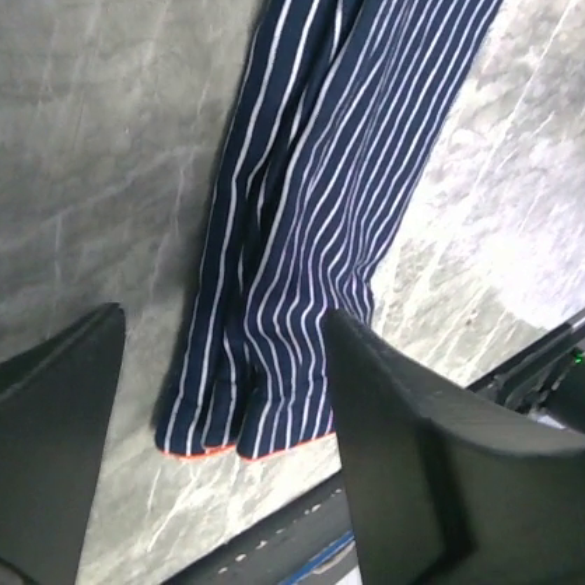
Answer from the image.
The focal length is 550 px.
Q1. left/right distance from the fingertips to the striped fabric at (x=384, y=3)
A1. 4.2cm right or so.

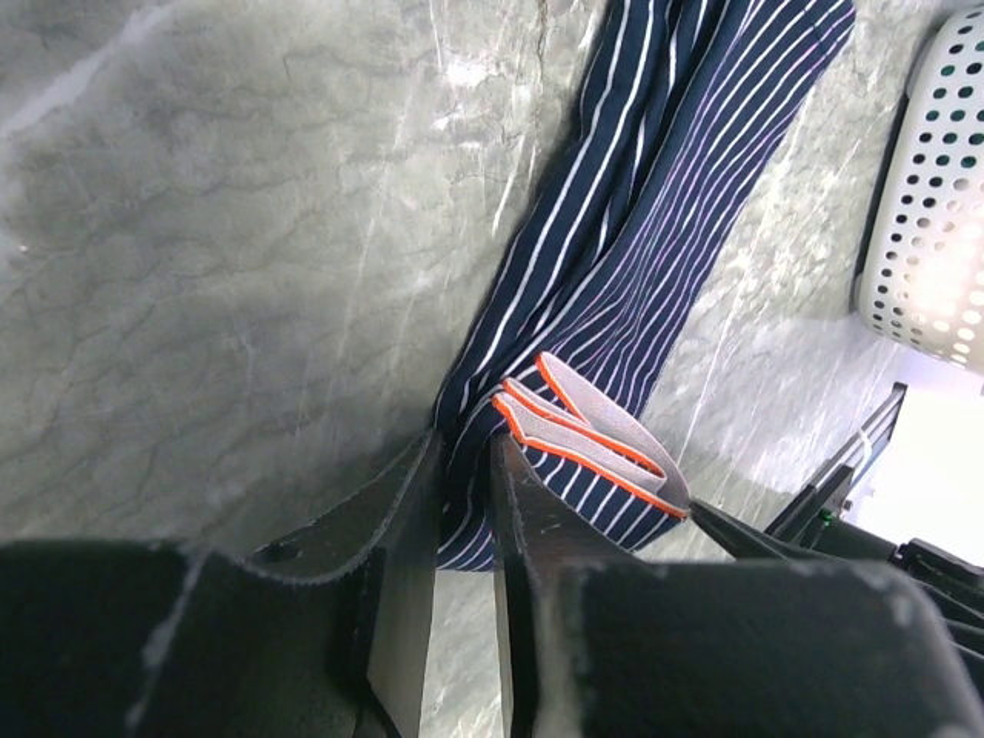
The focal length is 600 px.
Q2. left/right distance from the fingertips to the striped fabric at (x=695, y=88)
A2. 6.2cm right or so.

